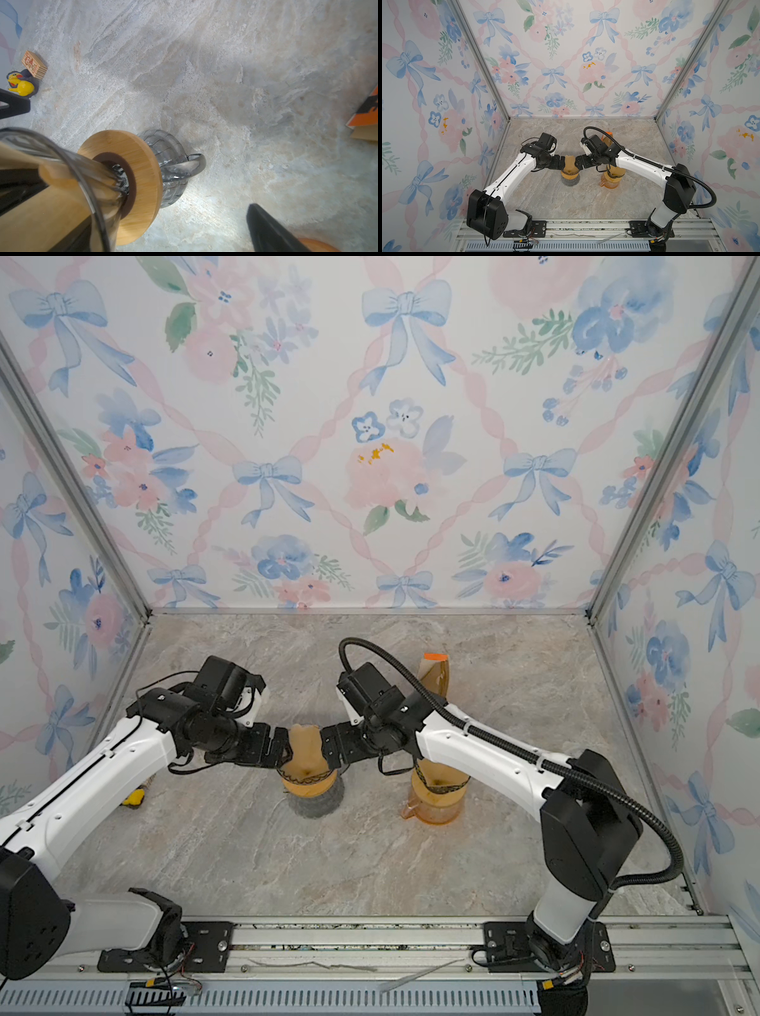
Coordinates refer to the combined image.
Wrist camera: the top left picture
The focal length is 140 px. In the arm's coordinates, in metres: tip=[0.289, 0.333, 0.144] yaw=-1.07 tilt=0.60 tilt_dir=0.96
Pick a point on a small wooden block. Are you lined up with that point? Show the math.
Small wooden block: at (34, 64)
Spot straight below the gripper: (204, 170)
Error right in the image ≈ -0.363 m
Error up in the image ≈ 0.197 m
Image right, in the arm's axes = (cos(yaw), sin(yaw)) = (cos(-1.07), sin(-1.07)) = (0.480, -0.877)
Image up, in the arm's axes = (-sin(yaw), cos(yaw)) = (0.877, 0.480)
Move = error right · image right + error up · image up = -0.363 · (0.480, -0.877) + 0.197 · (0.877, 0.480) = (-0.001, 0.413) m
New position = tip + move = (0.289, 0.333) + (-0.001, 0.413) = (0.288, 0.746) m
Length of the move = √((-0.001)² + 0.413²) = 0.413 m
Lined up (within 0.02 m)? 0.413 ≥ 0.02, so no
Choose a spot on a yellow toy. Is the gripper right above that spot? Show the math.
Yellow toy: at (21, 84)
Spot straight below the gripper: (204, 170)
Error right in the image ≈ -0.383 m
Error up in the image ≈ 0.156 m
Image right, in the arm's axes = (cos(yaw), sin(yaw)) = (cos(-1.07), sin(-1.07)) = (0.480, -0.877)
Image up, in the arm's axes = (-sin(yaw), cos(yaw)) = (0.877, 0.480)
Move = error right · image right + error up · image up = -0.383 · (0.480, -0.877) + 0.156 · (0.877, 0.480) = (-0.047, 0.411) m
New position = tip + move = (0.289, 0.333) + (-0.047, 0.411) = (0.242, 0.744) m
Length of the move = √((-0.047)² + 0.411²) = 0.414 m
Lined up (within 0.02 m)? 0.414 ≥ 0.02, so no
